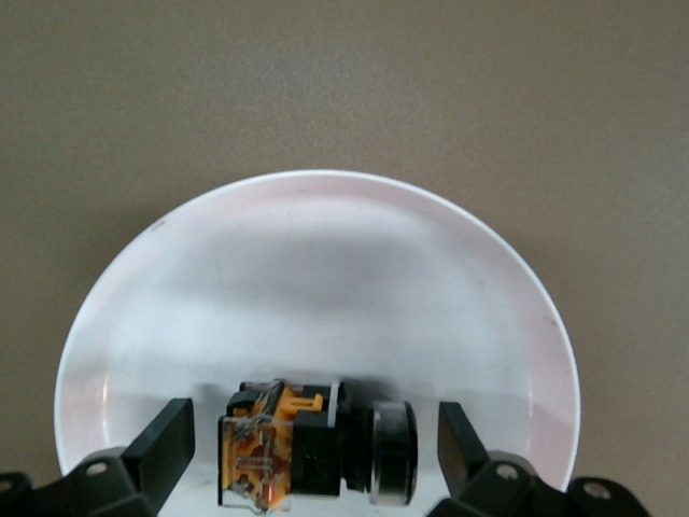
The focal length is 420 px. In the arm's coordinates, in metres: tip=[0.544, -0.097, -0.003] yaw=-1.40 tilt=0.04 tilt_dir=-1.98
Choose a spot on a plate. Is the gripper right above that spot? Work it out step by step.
Plate: at (312, 277)
Going straight down, the gripper lands at: (319, 411)
Gap right in the image ~ -0.002 m
Gap up in the image ~ 0.054 m
Image right, in the arm's axes = (cos(yaw), sin(yaw)) = (cos(-1.40), sin(-1.40)) = (0.170, -0.985)
Image up, in the arm's axes = (-sin(yaw), cos(yaw)) = (0.985, 0.170)
Move = gap right * image right + gap up * image up = -0.002 * (0.170, -0.985) + 0.054 * (0.985, 0.170) = (0.053, 0.011) m
New position = tip + move = (0.544, -0.097) + (0.053, 0.011) = (0.597, -0.086) m
Distance to move = sqrt(0.053**2 + 0.011**2) = 0.054 m
Lined up (within 0.02 m)? 0.054 >= 0.02, so no
